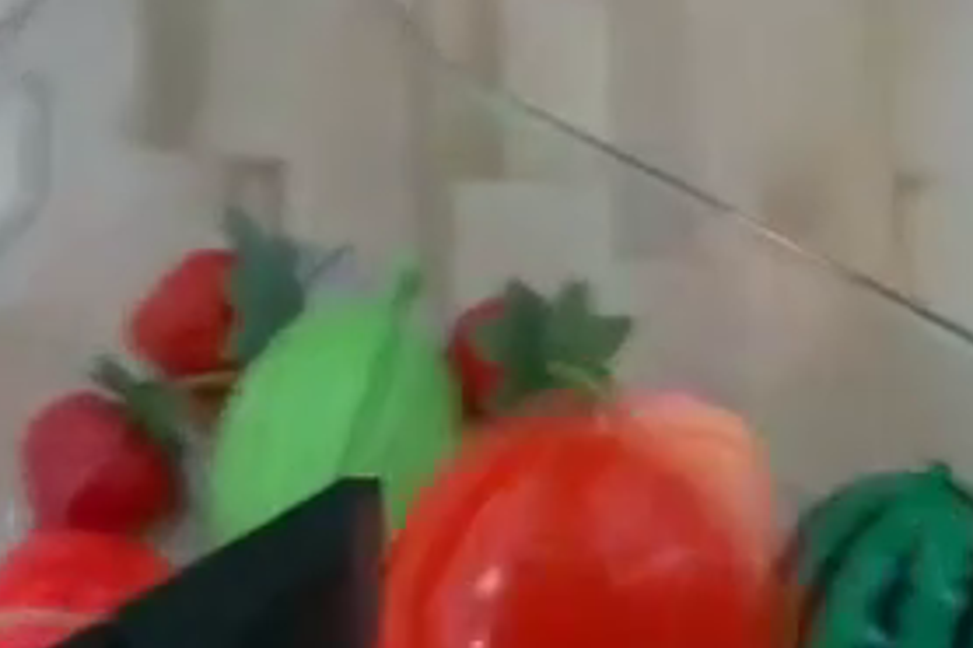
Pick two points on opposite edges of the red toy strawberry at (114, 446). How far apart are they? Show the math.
Actual size ≈ 3.1 cm
Edges: (22, 446), (180, 446)
Apparent size = 180 − 22 = 158 px
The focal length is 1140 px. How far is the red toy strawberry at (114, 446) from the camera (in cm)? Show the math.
Distance from the camera = focal length × actual size / apparent size = 1140 × 3.1 / 158 = 22.4 cm
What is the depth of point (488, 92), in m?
0.320
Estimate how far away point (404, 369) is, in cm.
23.6
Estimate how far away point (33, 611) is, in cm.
19.4
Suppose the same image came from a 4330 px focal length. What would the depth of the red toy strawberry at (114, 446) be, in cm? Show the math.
Distance from the camera = focal length × actual size / apparent size = 4330 × 3.1 / 158 = 85.0 cm
